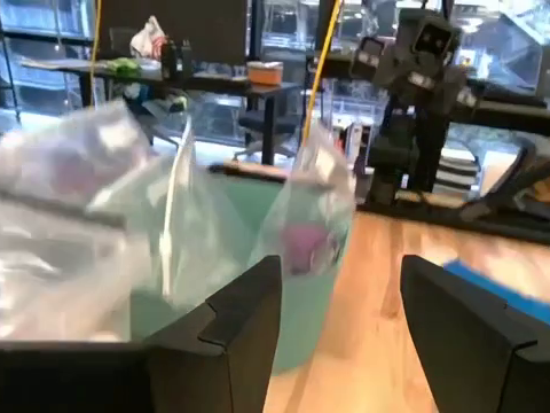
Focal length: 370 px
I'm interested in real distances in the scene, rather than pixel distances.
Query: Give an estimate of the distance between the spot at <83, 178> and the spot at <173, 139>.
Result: 3.470 metres.
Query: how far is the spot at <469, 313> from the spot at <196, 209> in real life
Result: 0.317 metres.
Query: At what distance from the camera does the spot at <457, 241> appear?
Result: 0.616 metres.
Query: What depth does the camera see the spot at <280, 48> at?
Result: 3.273 metres.
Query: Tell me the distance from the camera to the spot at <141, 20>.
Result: 3.357 metres.
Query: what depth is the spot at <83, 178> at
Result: 0.381 metres.
